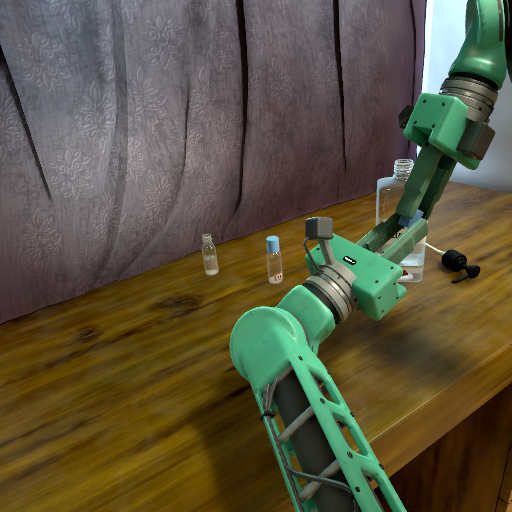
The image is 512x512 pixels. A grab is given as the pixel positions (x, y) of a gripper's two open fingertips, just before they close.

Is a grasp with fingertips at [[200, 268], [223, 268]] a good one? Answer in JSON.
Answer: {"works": true}

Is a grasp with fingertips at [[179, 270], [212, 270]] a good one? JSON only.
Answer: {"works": false, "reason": "finger_hits_object"}

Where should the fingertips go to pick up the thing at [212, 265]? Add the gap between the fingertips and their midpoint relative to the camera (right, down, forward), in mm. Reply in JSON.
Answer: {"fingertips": [[199, 270], [223, 267]], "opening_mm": 50, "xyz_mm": [-90, 26, 878]}

